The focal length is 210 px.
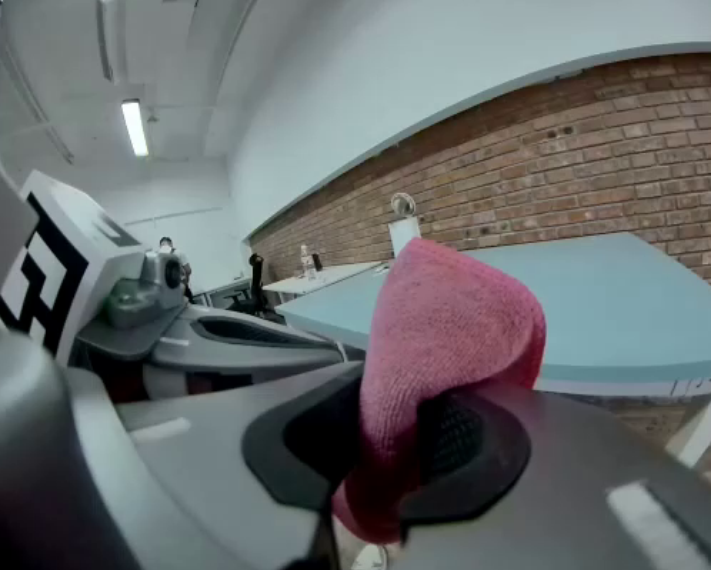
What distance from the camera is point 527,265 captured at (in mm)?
511

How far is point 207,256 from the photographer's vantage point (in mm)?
3454

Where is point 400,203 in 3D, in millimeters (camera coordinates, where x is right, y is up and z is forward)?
(221, 409, 1019)

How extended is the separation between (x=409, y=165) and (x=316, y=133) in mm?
817

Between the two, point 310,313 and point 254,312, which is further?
point 254,312

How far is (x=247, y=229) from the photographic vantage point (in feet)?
10.72

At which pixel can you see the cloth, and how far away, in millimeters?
(449, 327), 81 millimeters

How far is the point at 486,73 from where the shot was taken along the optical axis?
0.51m

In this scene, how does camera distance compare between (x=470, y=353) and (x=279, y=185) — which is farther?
(x=279, y=185)

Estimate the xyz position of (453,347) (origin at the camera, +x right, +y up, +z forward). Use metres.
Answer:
(0.036, -0.025, 0.076)

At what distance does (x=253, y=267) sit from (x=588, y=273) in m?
3.30

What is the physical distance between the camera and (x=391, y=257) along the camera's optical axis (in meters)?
1.38

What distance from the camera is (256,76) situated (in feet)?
5.82

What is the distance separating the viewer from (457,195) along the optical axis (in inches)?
36.19

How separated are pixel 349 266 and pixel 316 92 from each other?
4.424ft

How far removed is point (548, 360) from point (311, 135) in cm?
183.1

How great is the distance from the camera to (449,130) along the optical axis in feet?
2.71

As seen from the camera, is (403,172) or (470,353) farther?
(403,172)
